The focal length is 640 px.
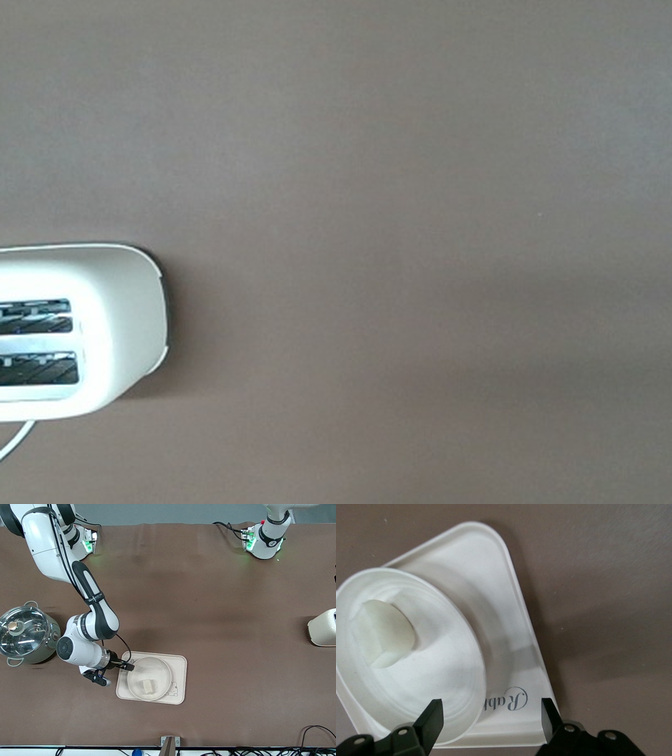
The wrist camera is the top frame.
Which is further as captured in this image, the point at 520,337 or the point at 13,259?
the point at 520,337

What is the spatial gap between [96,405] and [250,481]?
8.77 inches

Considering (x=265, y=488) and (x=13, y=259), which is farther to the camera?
(x=265, y=488)

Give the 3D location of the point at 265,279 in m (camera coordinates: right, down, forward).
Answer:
(-0.071, 0.028, 0.643)

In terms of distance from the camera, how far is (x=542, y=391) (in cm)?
64.9

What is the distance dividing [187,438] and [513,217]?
1.312 feet

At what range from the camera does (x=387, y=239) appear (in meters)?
0.64

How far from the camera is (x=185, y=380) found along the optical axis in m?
0.65

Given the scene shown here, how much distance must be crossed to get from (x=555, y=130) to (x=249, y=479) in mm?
465

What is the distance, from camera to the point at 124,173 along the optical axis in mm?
636

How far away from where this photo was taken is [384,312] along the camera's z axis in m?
0.64

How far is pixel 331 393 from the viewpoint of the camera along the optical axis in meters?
0.65

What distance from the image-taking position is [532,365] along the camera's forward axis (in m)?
0.65

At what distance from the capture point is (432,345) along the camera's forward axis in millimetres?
646

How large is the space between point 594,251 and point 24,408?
0.54 metres

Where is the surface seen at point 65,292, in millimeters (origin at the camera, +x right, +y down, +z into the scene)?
(-212, 32, 491)

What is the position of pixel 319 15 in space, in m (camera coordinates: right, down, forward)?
(-0.017, -0.220, 0.626)

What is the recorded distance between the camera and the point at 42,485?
65.9cm

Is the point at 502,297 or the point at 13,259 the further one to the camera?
the point at 502,297

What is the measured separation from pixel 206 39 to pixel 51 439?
0.44m

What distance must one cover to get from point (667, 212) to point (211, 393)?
19.09 inches
